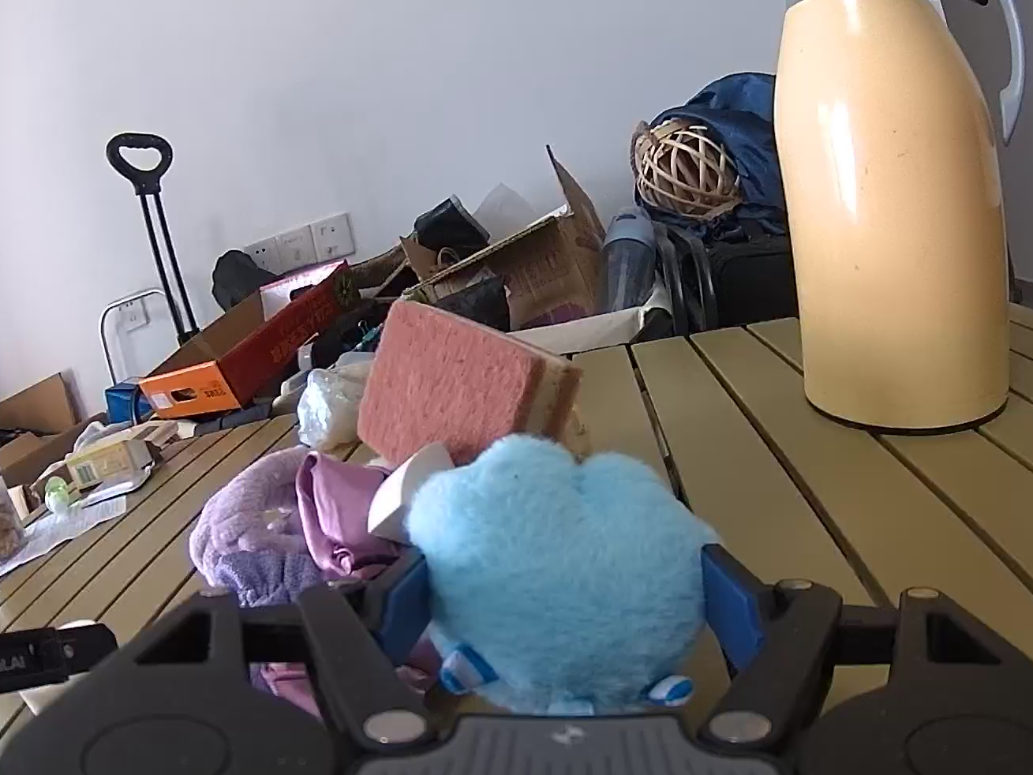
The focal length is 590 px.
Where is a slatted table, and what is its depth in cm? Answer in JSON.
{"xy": [924, 518], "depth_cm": 22.2}
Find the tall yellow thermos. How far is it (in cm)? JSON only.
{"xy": [892, 177], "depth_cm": 24.9}
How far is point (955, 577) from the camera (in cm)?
18.3
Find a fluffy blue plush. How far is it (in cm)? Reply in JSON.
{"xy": [560, 565], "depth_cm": 12.2}
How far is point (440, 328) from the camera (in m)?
0.240
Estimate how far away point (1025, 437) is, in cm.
25.5
